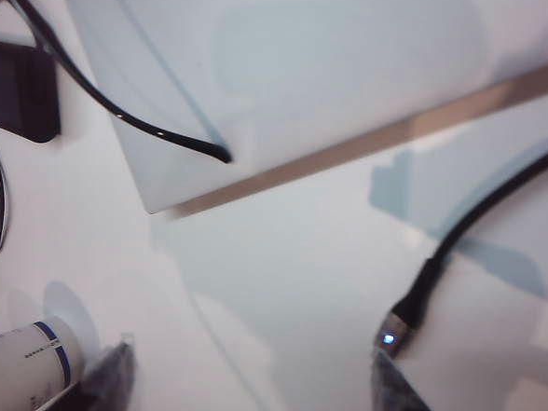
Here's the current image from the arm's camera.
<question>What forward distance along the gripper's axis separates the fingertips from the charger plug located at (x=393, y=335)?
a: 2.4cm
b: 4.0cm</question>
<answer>b</answer>
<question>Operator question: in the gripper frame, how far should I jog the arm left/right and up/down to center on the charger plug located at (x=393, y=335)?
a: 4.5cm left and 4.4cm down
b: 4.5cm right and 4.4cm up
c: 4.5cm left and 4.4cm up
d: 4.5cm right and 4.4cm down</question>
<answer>d</answer>
